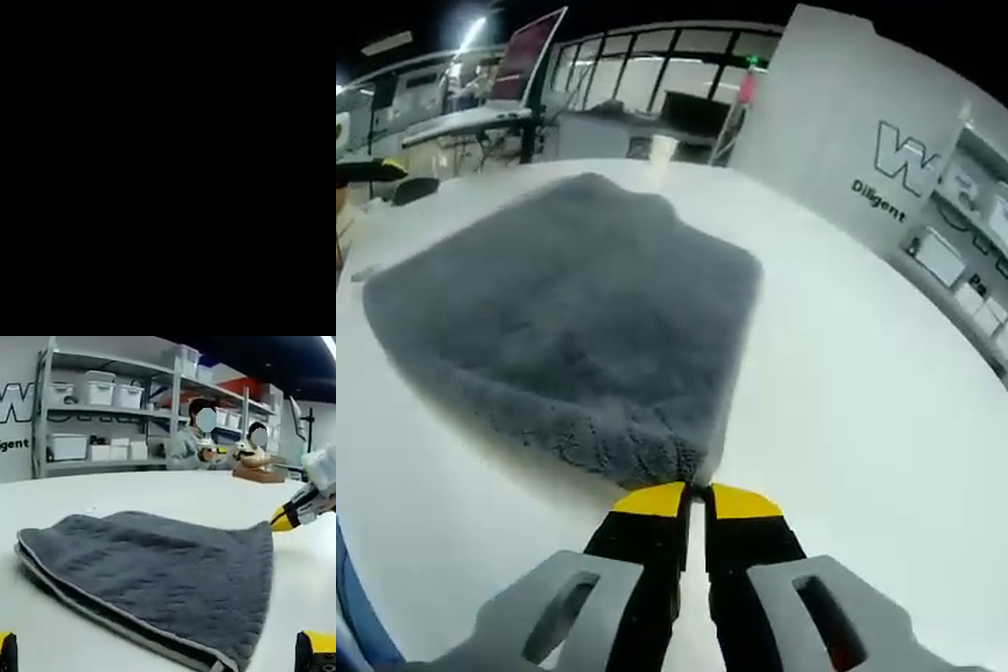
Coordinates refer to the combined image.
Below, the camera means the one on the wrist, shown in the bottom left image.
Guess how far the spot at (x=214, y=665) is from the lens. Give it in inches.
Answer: The camera is 7 inches from the spot at (x=214, y=665).
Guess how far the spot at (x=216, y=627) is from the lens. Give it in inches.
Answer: The camera is 8 inches from the spot at (x=216, y=627).
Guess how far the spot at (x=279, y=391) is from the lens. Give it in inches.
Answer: The camera is 194 inches from the spot at (x=279, y=391).
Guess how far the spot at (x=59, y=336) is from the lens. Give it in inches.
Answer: The camera is 87 inches from the spot at (x=59, y=336).
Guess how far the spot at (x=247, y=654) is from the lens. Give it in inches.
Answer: The camera is 7 inches from the spot at (x=247, y=654).
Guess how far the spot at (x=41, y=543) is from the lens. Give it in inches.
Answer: The camera is 13 inches from the spot at (x=41, y=543).
